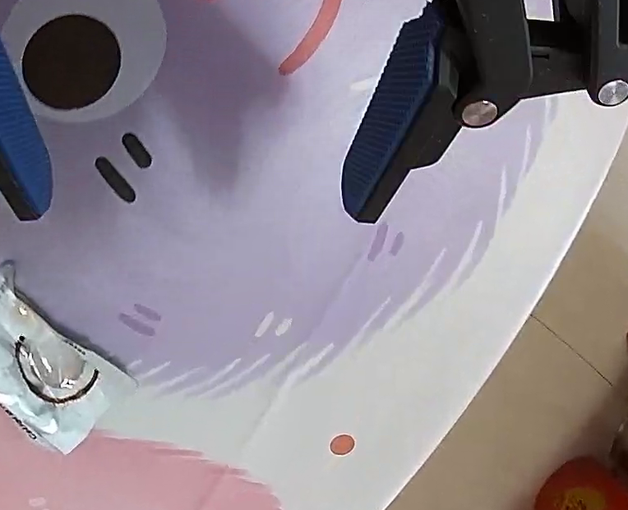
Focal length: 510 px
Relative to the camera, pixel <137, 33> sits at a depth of 0.170 m.
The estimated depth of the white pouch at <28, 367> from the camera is 0.189 m.
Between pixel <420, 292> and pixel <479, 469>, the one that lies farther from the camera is pixel <479, 469>.
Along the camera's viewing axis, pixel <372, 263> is 0.208 m out.
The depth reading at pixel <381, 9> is 0.184 m.
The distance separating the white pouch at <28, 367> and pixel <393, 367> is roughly 0.162 m.
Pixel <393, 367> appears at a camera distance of 0.223 m.
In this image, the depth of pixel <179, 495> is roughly 0.222 m.
